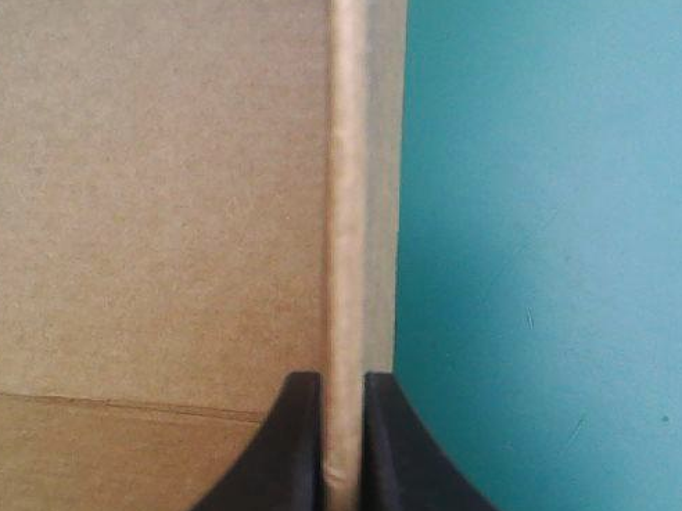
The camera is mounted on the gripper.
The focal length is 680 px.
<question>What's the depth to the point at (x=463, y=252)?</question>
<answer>~37.4 cm</answer>
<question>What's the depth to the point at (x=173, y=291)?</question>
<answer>~18.4 cm</answer>
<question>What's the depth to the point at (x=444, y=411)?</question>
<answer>~35.9 cm</answer>
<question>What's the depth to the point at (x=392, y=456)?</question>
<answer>~9.0 cm</answer>
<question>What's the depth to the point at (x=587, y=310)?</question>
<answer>~35.0 cm</answer>
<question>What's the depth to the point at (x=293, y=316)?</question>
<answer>~18.0 cm</answer>
